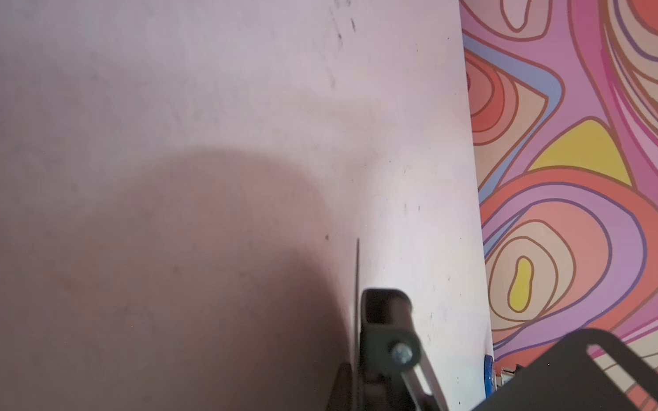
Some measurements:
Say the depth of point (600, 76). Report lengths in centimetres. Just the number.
34.5
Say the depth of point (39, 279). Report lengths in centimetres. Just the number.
5.2
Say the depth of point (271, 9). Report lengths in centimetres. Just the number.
9.8
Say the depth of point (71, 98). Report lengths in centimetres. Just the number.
5.7
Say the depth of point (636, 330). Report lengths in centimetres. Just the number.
37.6
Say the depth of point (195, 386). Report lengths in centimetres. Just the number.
7.0
